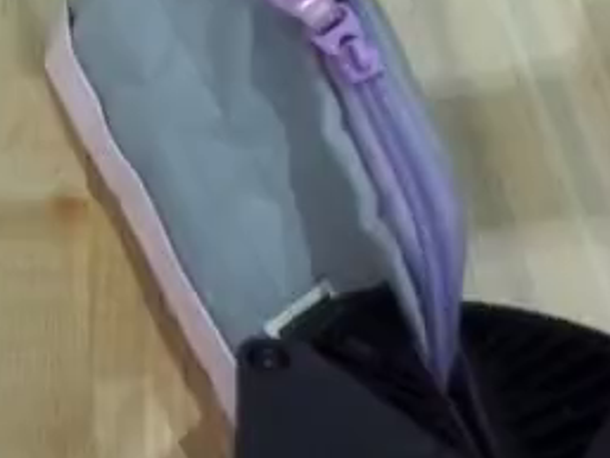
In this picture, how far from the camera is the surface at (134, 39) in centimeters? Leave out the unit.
25.4

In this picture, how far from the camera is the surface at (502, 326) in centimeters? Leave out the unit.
18.3

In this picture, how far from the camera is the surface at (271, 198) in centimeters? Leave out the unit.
22.7

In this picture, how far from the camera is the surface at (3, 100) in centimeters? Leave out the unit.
29.0

